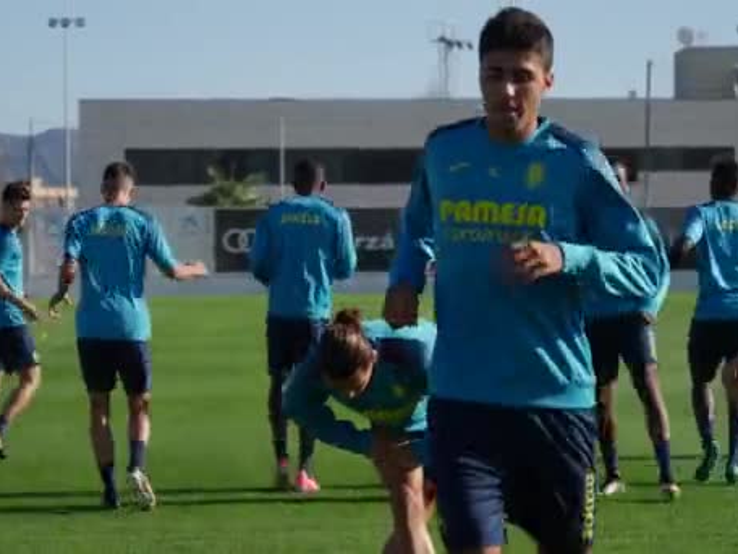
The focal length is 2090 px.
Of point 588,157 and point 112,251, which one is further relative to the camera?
point 112,251

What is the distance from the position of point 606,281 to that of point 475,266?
0.42 meters

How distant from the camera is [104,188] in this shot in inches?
518

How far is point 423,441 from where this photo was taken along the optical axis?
8.33m

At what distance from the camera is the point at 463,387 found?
6.58m

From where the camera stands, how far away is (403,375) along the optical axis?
8179 millimetres

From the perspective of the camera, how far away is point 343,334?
794cm

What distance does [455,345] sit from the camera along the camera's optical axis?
6.61 meters

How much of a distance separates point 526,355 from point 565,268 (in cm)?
43

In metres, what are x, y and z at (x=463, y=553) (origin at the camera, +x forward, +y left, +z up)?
(6.45, -0.29, -0.85)

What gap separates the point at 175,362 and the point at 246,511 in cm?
1572

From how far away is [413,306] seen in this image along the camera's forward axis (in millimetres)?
6678

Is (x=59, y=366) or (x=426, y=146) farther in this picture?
(x=59, y=366)

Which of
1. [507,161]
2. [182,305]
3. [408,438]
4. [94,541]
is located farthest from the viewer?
[182,305]

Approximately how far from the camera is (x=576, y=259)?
6239 millimetres

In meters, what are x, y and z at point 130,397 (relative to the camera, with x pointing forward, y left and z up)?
(13.29, 1.52, -0.77)

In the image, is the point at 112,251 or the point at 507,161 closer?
the point at 507,161

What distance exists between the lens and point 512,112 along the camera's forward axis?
6469 millimetres

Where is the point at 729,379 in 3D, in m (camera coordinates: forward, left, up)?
(9.98, -1.73, -0.49)

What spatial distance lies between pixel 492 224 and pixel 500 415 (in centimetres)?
60

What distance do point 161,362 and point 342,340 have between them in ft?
68.4

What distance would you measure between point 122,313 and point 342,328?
17.7 feet

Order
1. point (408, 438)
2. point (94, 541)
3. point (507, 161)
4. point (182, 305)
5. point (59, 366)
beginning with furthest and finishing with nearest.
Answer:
point (182, 305), point (59, 366), point (94, 541), point (408, 438), point (507, 161)
